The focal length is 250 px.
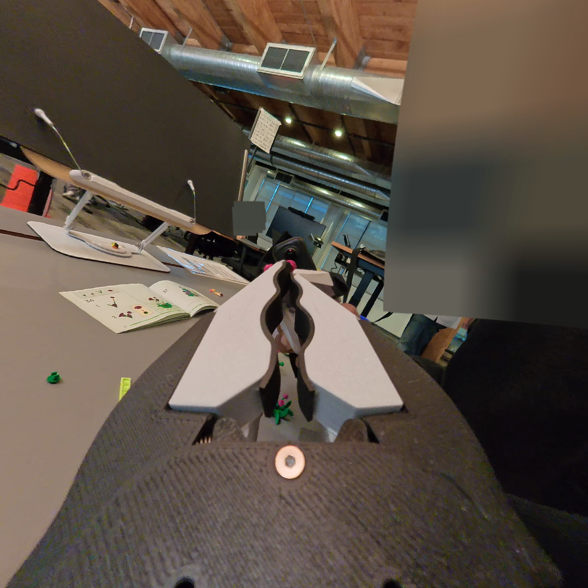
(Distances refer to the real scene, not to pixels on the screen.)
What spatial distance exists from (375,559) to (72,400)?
246mm

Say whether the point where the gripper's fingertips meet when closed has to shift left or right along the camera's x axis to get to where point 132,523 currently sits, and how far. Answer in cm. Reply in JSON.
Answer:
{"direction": "left", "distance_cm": 2.8}

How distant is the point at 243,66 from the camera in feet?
10.460

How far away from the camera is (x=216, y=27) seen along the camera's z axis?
3845 millimetres

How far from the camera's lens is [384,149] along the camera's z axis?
454.7 centimetres

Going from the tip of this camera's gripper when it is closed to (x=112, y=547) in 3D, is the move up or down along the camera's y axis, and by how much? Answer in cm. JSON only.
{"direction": "down", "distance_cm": 5.5}

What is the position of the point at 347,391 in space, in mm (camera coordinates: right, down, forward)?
(15, 27, 69)

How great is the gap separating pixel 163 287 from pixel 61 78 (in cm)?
34.3

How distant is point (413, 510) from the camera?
0.144 feet

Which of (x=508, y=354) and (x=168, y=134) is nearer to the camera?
(x=508, y=354)

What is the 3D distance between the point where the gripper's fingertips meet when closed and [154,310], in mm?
300

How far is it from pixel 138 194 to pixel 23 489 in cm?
47.1

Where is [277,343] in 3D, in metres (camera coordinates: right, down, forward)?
(-0.016, 0.049, 0.244)

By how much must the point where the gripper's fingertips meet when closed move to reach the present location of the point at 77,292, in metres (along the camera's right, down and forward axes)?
(-0.289, 0.013, 0.177)

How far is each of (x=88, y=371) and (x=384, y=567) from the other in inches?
10.90

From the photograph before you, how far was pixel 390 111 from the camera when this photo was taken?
8.483 ft

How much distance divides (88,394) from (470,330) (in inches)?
15.75

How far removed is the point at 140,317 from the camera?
339 mm

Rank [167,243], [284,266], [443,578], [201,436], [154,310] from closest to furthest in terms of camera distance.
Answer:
1. [443,578]
2. [201,436]
3. [284,266]
4. [154,310]
5. [167,243]

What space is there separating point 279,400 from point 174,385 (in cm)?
28.2

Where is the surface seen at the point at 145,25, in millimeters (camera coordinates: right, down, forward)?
(-2599, -4688, 4303)

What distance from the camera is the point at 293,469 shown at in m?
0.053

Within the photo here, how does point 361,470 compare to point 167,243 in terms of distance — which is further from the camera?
point 167,243

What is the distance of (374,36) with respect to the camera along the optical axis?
283.5 cm

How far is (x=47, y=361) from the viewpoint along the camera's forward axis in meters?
0.215

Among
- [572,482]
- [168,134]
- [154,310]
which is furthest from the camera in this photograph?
[168,134]
